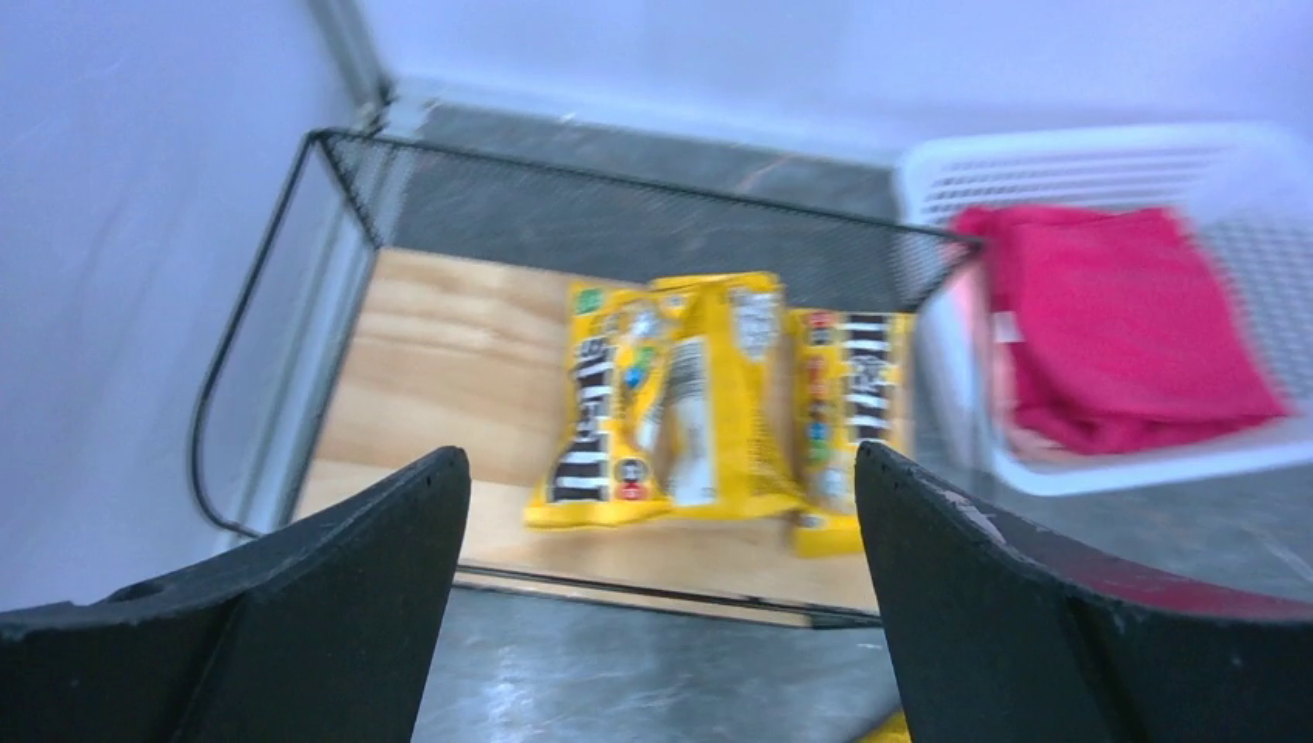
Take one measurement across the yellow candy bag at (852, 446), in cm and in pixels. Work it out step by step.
Physical span ≈ 11.5 cm
Endpoints: (852, 313), (852, 551)
Apparent span = 551 − 313 = 238 px
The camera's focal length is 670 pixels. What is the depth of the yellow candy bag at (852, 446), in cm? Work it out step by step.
Depth = focal length × physical span / apparent span = 670 × 11.5 / 238 = 32.4 cm
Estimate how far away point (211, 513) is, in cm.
45.2
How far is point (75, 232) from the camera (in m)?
0.34
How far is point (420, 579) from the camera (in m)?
0.12
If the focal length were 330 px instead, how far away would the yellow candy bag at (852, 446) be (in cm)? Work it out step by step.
Depth = focal length × physical span / apparent span = 330 × 11.5 / 238 = 15.9 cm
